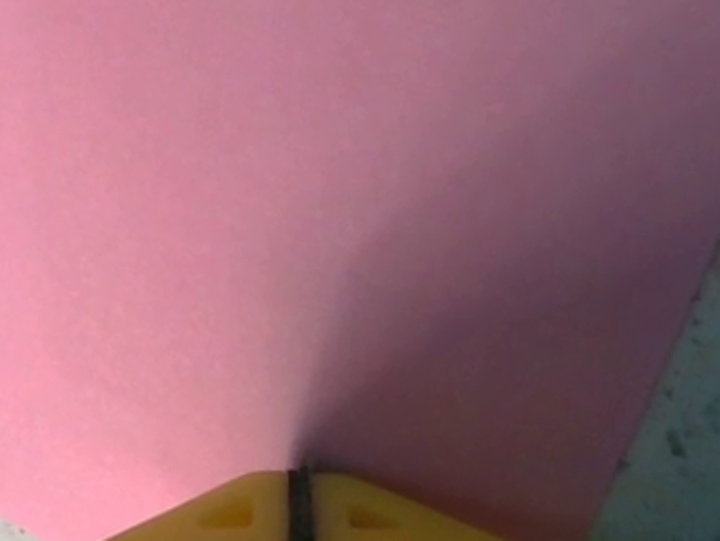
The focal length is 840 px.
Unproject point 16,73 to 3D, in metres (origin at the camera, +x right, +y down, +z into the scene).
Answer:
(-0.041, -0.023, 0.095)

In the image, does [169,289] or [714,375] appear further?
[169,289]

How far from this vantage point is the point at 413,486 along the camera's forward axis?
89mm

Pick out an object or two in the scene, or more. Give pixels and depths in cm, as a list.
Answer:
- pink sheet (334, 73): 7.8 cm

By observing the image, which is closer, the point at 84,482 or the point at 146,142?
the point at 146,142

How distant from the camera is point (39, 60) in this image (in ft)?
0.305

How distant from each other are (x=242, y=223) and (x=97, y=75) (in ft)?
0.078

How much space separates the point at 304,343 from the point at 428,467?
18 mm

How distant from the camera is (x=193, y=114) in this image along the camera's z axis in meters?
0.086

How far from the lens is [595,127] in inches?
2.75

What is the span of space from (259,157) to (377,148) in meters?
0.013

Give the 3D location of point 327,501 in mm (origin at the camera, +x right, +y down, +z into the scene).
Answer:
(-3, 23, 84)

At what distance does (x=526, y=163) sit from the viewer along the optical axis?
73 millimetres

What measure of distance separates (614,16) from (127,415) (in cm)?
7.3

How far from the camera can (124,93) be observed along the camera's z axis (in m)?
0.089

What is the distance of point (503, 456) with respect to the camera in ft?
0.275

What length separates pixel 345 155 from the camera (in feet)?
0.263

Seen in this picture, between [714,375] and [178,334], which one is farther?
[178,334]
